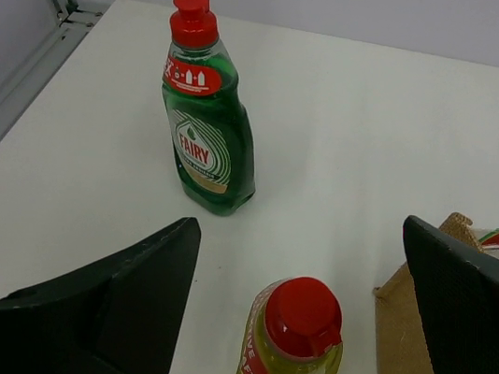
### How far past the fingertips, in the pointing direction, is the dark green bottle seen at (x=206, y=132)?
5.1 in

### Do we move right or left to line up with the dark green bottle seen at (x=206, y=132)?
left

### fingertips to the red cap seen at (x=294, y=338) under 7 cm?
yes

